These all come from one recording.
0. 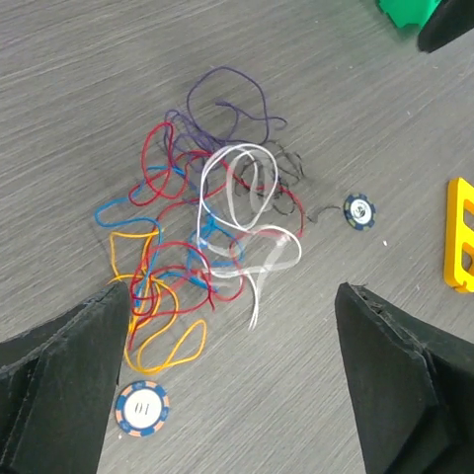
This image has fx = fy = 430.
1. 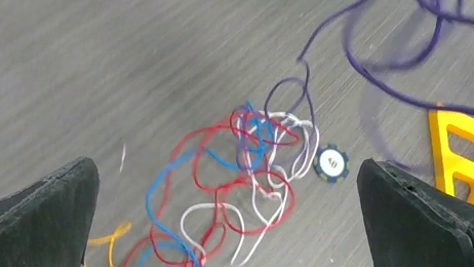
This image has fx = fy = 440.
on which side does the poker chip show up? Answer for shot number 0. Left.
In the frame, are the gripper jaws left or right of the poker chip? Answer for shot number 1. Left.
